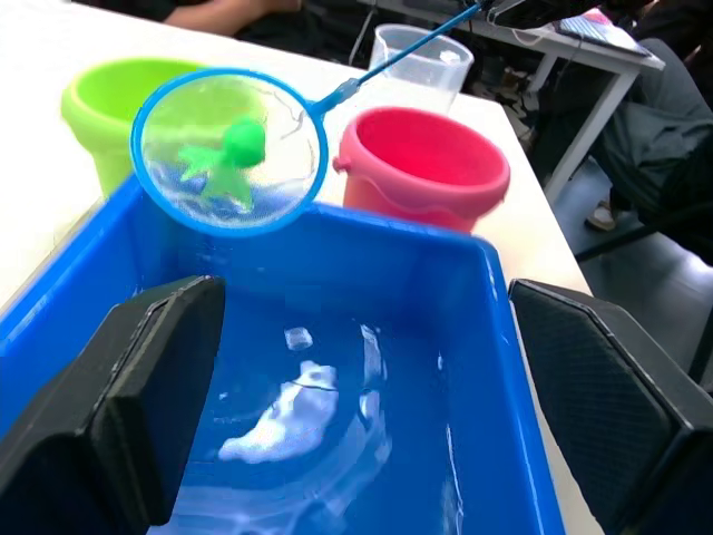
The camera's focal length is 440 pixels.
How far away from the viewer does the spot at pixel <554, 322> sit?
[a] 131 mm [b] 213 mm [c] 50 mm [d] 81 mm
-> d
i need the depth for the spot at pixel <65, 318>
[a] 581 mm [b] 1088 mm [c] 165 mm [d] 310 mm
-> c
what is distance of the spot at pixel <310, 419> to the camera
[a] 83 mm [b] 212 mm [c] 338 mm [d] 133 mm
-> b
please estimate depth for the spot at pixel <363, 181>
[a] 266 mm [b] 932 mm [c] 498 mm
-> a
If you measured from the camera, would the spot at pixel <187, 117> or the spot at pixel <136, 459> be closer?
[a] the spot at pixel <136, 459> [b] the spot at pixel <187, 117>
-> a
please estimate depth for the spot at pixel <332, 502>
[a] 188 mm [b] 95 mm
-> a
